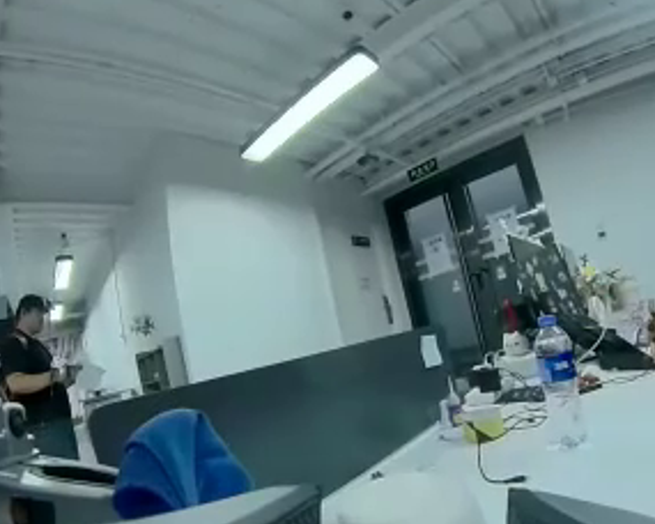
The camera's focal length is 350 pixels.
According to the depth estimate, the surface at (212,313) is 2.57 metres from the camera.
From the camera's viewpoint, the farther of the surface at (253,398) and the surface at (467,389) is the surface at (467,389).
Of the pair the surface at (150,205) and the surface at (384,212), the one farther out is the surface at (384,212).
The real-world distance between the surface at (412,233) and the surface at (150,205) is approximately 2.79 metres.
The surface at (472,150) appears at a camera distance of 3.63 metres.
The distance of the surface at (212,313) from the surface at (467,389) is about 2.07 metres.
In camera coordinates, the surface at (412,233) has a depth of 4.16 metres.
